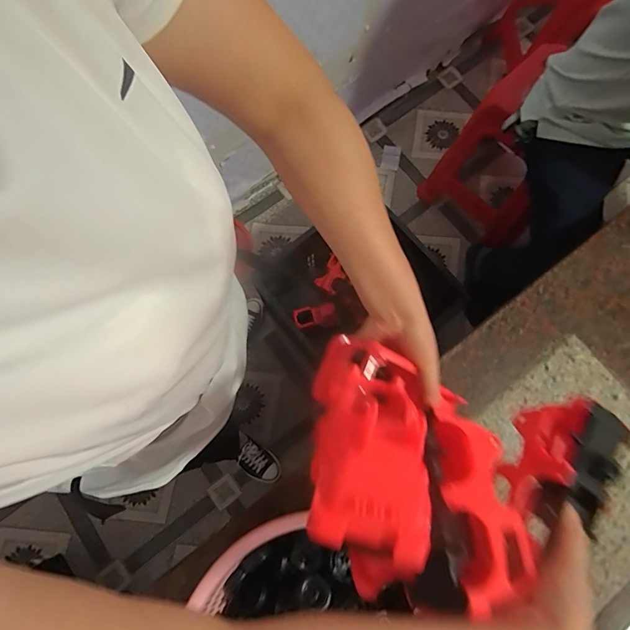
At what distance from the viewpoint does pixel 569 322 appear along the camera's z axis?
71.9cm

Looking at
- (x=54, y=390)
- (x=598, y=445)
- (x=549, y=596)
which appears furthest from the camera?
(x=598, y=445)

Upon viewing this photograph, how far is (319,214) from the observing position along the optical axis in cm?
35.0

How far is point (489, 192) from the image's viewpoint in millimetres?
1546

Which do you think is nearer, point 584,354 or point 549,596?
point 549,596

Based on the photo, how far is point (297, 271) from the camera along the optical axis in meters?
1.428

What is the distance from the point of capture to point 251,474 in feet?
4.105

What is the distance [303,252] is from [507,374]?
0.902 metres

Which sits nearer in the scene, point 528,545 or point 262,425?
point 528,545

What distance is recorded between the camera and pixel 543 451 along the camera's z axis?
0.360 metres

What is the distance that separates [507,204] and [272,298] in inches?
33.57

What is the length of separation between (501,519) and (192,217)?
32.5 cm

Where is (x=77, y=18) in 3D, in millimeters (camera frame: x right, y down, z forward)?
(-99, -124, 164)

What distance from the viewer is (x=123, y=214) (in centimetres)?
18.0

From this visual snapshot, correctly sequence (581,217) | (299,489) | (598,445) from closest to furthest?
1. (598,445)
2. (581,217)
3. (299,489)

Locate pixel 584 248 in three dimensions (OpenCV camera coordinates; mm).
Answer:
(518, -128, 754)

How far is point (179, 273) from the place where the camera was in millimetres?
219

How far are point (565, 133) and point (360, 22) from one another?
73.1 cm

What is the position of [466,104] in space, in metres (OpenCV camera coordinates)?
(0.649, -0.898, 1.674)

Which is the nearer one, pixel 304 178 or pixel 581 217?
pixel 304 178

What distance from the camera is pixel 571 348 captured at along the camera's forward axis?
2.321ft

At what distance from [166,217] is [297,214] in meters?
1.359

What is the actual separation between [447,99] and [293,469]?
1603 millimetres
